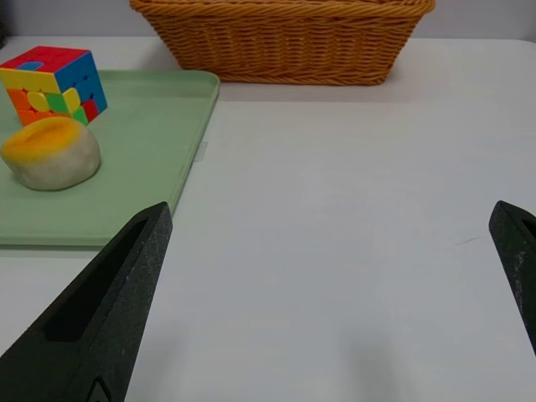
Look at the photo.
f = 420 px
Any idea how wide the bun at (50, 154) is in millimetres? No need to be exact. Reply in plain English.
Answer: 61 mm
